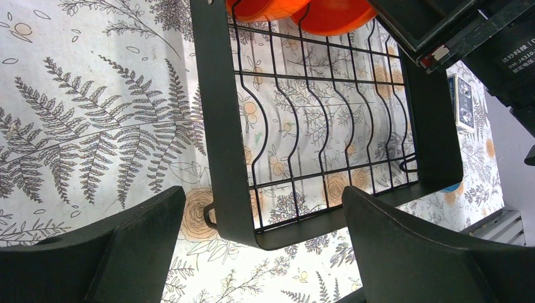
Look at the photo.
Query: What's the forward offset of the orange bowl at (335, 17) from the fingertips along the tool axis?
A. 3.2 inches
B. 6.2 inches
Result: B
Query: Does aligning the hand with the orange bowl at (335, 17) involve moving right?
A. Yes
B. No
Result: A
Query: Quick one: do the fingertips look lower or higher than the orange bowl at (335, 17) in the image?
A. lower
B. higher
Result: A
